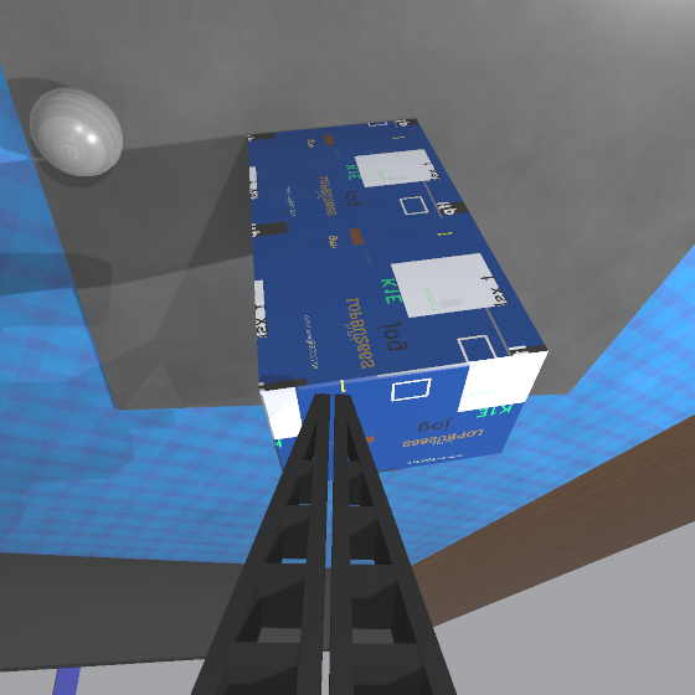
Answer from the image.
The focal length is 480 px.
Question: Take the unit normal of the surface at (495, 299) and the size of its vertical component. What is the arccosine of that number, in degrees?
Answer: 90

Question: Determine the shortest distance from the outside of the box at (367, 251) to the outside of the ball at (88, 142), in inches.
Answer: 2.2

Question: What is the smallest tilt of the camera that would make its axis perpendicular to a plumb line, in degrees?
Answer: 40

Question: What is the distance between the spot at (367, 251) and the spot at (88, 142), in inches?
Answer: 5.0

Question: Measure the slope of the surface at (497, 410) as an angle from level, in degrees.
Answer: 0

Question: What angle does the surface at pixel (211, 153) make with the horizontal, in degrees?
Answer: 0

